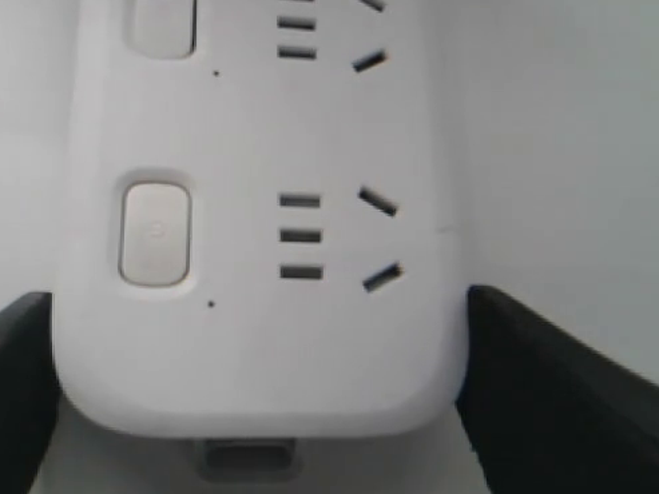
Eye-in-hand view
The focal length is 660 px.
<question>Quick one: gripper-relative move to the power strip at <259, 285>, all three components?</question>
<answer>0 mm left, 19 mm up, 6 mm back</answer>
